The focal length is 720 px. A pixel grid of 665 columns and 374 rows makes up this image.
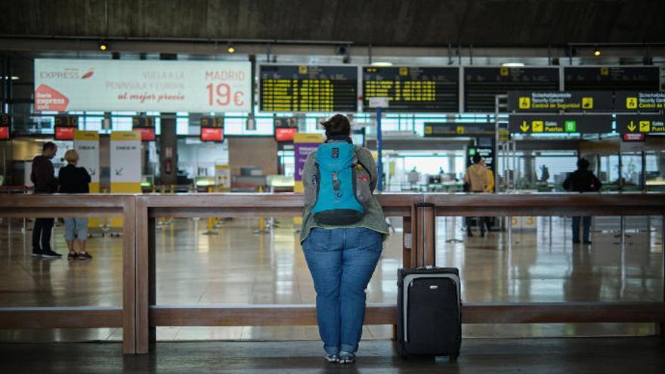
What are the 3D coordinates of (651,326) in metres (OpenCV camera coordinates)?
(2.31, 1.01, 5.23)

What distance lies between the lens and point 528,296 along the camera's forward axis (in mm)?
6457

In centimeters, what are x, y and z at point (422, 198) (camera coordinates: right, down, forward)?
(57, 7, 458)

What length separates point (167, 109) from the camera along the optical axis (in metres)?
11.2

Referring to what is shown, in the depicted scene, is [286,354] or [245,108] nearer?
[286,354]

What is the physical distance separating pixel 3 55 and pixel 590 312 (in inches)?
774

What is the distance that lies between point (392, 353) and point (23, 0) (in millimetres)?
9921

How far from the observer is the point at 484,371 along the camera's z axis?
3.93 meters

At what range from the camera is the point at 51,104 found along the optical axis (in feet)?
36.6

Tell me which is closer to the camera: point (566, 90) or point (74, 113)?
point (566, 90)

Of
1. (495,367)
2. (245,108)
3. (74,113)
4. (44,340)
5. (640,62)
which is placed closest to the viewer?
(495,367)

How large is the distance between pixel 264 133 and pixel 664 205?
78.7 ft

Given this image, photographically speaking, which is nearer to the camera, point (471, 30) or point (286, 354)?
point (286, 354)

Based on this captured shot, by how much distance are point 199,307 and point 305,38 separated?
8.42 m

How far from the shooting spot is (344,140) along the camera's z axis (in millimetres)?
4160

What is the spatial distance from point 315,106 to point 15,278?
5.39 m

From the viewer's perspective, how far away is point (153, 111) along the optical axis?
1120 centimetres

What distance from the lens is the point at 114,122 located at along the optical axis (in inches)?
1113

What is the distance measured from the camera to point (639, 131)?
11992mm

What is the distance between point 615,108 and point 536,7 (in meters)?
2.14

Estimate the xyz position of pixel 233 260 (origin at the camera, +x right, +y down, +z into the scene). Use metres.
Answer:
(-1.31, 0.98, 9.63)

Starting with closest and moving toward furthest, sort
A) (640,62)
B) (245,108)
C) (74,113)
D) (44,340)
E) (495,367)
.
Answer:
1. (495,367)
2. (44,340)
3. (245,108)
4. (640,62)
5. (74,113)

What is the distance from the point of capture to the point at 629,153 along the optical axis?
16359mm
